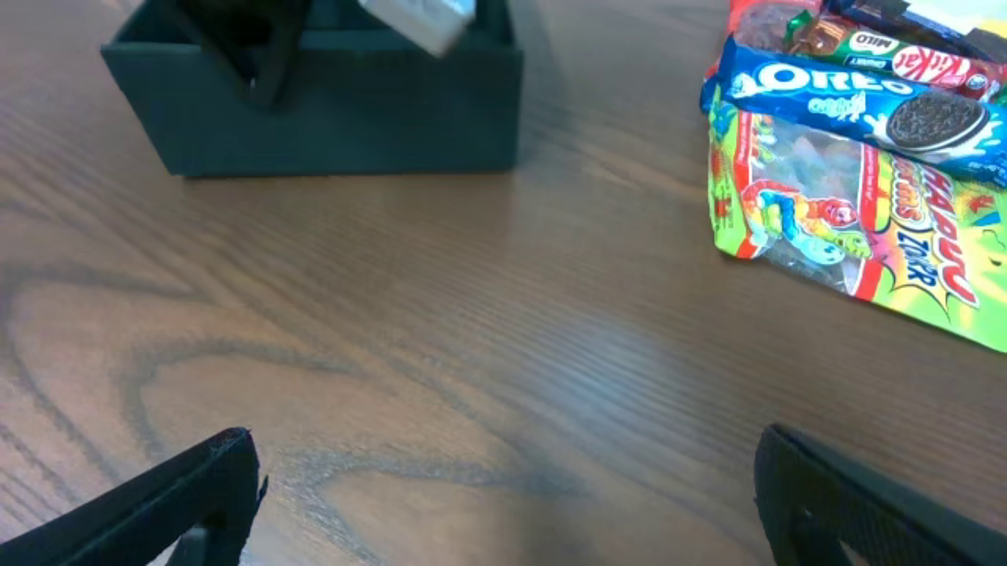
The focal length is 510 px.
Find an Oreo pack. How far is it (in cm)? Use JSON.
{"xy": [921, 123], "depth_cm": 30.0}
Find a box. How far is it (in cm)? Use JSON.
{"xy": [386, 109], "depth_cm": 26.7}
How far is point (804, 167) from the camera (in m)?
0.29
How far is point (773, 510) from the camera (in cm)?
9.0
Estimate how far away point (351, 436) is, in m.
0.21
